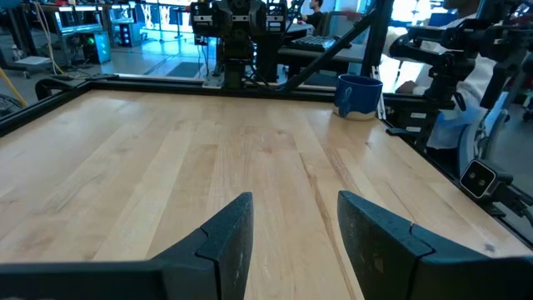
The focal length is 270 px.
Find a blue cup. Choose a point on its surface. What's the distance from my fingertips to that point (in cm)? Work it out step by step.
Where the fingertips would meet: at (293, 200), depth ≈ 11.0 cm
Blue cup: at (358, 92), depth ≈ 59.8 cm
Ahead = object depth − fingertip depth = 59.8 − 11.0 = 48.8 cm
Right of the fingertips ≈ 18.9 cm
Down from the fingertips ≈ -15.3 cm
Total distance = √(ahead² + right² + down²) = √(48.8² + 18.9² + (-15.3)²) = 54.5 cm
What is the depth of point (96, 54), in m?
3.598
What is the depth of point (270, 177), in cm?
39.0
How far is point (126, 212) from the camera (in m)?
0.302
